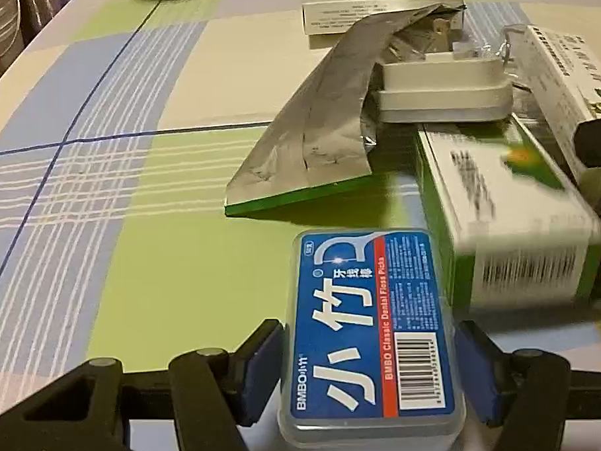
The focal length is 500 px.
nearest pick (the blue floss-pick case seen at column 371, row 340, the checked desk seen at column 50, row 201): the blue floss-pick case
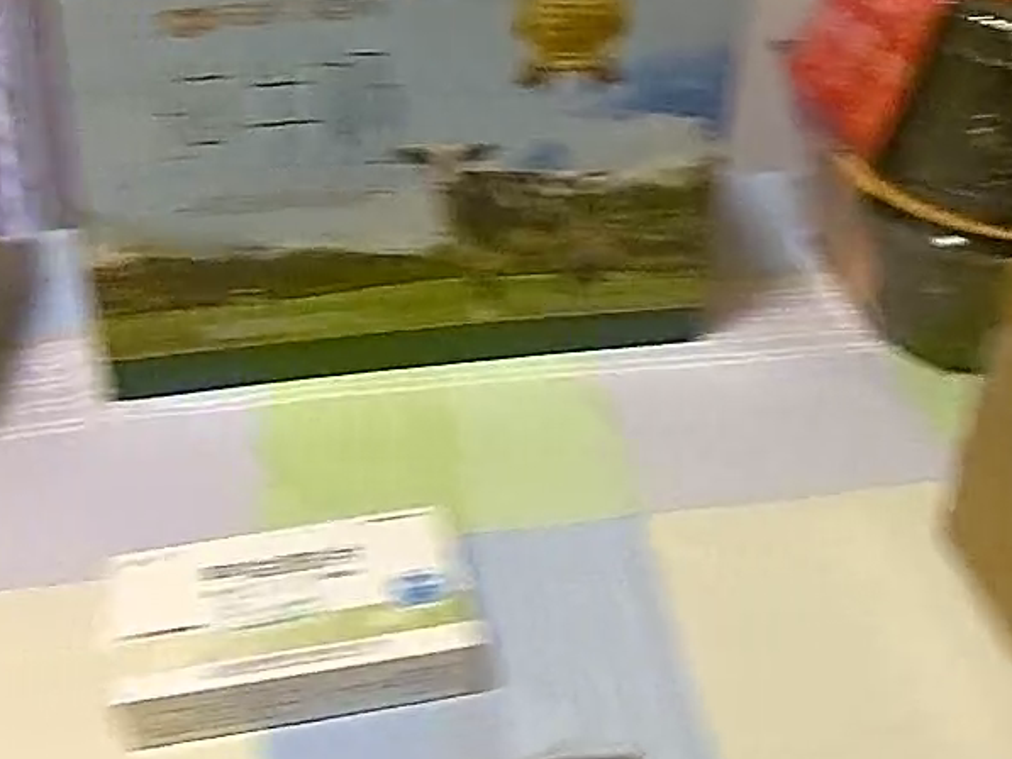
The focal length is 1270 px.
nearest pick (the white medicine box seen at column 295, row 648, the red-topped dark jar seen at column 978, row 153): the white medicine box
